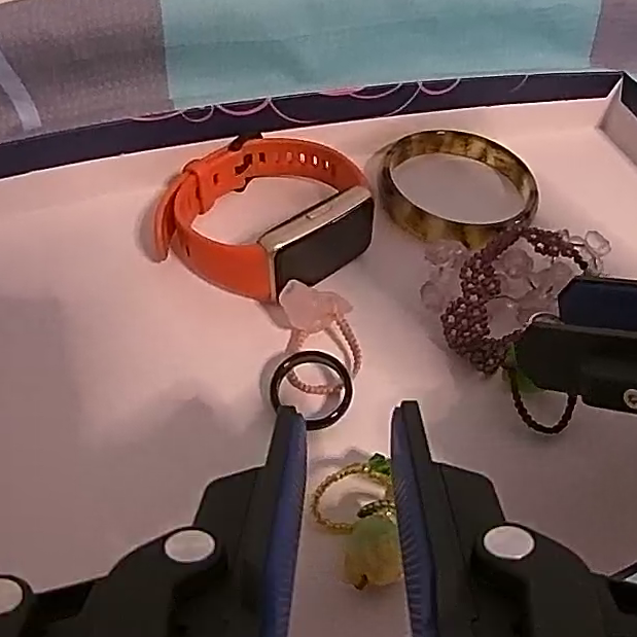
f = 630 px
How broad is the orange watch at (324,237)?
2.7 inches

